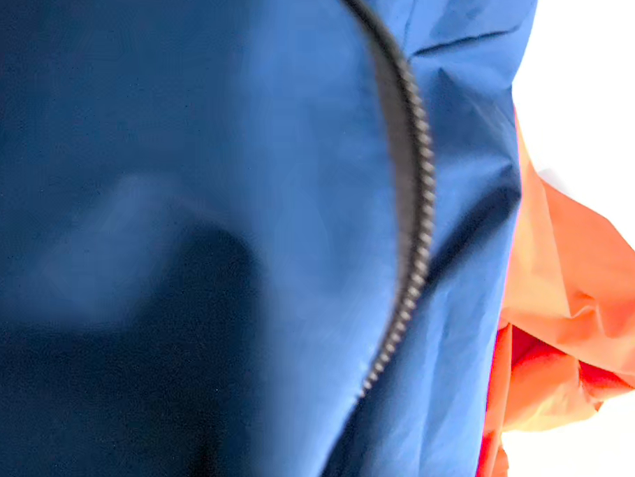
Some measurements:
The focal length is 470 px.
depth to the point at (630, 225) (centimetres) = 60.7
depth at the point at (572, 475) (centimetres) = 64.9
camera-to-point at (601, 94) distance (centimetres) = 60.8
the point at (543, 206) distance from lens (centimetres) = 48.7
